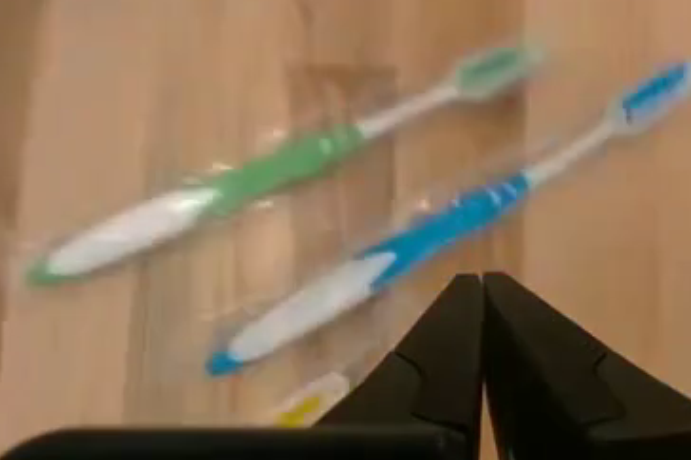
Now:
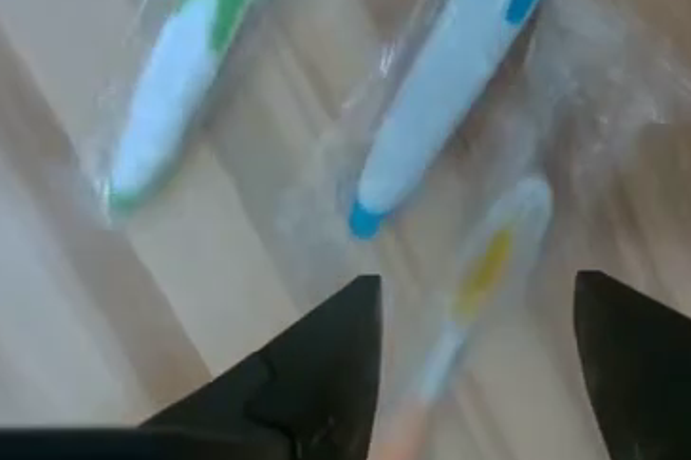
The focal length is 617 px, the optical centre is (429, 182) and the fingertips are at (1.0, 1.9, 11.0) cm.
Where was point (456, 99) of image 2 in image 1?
[315, 318]
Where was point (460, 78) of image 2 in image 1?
[326, 307]
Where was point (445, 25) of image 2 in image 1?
[330, 277]
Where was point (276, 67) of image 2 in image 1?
[214, 250]
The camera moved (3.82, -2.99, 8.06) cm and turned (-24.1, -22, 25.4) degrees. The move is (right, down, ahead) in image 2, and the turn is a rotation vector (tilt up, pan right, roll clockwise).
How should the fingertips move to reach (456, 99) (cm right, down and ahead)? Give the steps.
Match in image 1: (315, 318)
Lens distortion: small
With the camera's turn undone = (315, 318) rotated by (24.1, 22, -25.4) degrees = (562, 42)
Parallax in x = 562 − 456 = 106 px
Pixels from centre = 562 − 429 = 133 px
Depth = (focal length × move right − pixels from centre × move ahead) / parallax = (617 × 3.82 − 133 × 8.06) / 106 = (2356.94 − 1071.98) / 106 = 1284.96 / 106 = 12.1 cm
Right of the camera = (x − centre x) × depth / focal length = (456 − 429) × 12.1 / 617 = 0.5 cm
Down from the camera = (y − centre y) × depth / focal length = (99 − 182) × 12.1 / 617 = -1.6 cm
From the fingertips = (right, down, depth) − fingertips = (0.5, -1.6, 12.1) − (1.0, 1.9, 11.0) = (-0.5, -3.5, 1.1) cm
Between the fingers? no
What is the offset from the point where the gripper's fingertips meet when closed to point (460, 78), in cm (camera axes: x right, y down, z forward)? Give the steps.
Match in image 1: (326, 307)
Lens distortion: small
With the camera's turn undone = (326, 307) rotated by (24.1, 22, -25.4) degrees = (568, 28)
Parallax in x = 568 − 460 = 108 px
Pixels from centre = 568 − 429 = 139 px
Depth = (focal length × move right − pixels from centre × move ahead) / parallax = (617 × 3.82 − 139 × 8.06) / 108 = (2356.94 − 1120.34) / 108 = 1236.6 / 108 = 11.4 cm
Right of the camera = (x − centre x) × depth / focal length = (460 − 429) × 11.4 / 617 = 0.6 cm
Down from the camera = (y − centre y) × depth / focal length = (78 − 182) × 11.4 / 617 = -1.9 cm
From the fingertips = (right, down, depth) − fingertips = (0.6, -1.9, 11.4) − (1.0, 1.9, 11.0) = (-0.4, -3.8, 0.4) cm
Between the fingers? no
